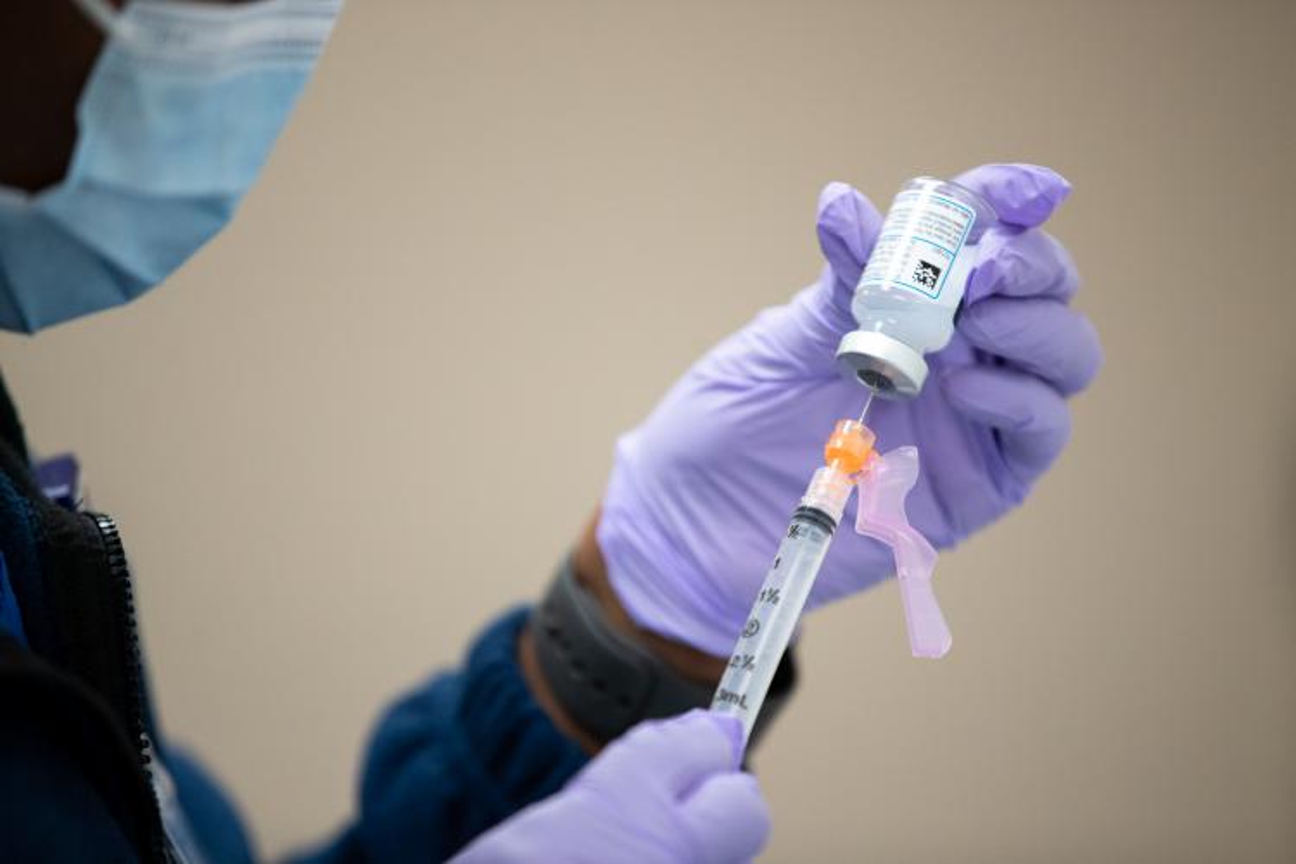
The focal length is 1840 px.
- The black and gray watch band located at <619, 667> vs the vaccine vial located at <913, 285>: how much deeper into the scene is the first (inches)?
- 3.7 in
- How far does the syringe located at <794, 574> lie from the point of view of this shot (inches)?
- 15.2 in
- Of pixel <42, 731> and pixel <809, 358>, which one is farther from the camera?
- pixel <809, 358>
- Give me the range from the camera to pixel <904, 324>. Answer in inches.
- 15.1 in
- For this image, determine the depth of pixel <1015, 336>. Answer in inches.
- 16.1 in
